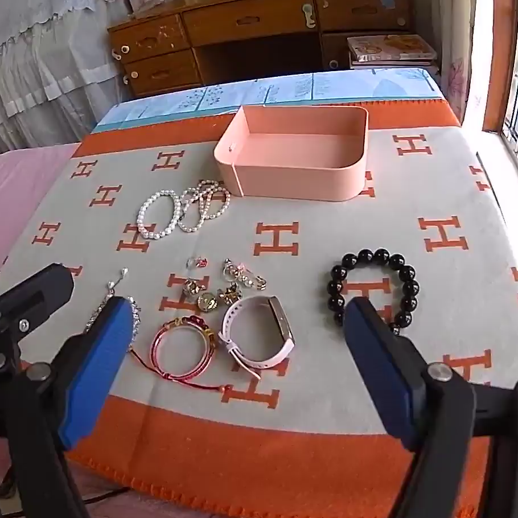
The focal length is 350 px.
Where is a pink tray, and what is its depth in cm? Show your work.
Position in the image: (272, 151)
Endpoints: (214, 151), (366, 154)
Apparent size = sqrt((366 - 214)**2 + (154 - 151)**2) = 152 px
Actual size ~ 19.0 cm
Distance from the camera = focal length * actual size / apparent size = 350 * 19.0 / 152 = 43.8 cm
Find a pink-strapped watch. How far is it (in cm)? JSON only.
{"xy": [254, 303], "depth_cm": 30.8}
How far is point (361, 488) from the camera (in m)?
0.175
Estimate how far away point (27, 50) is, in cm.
131.7
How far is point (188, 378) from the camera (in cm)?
27.2
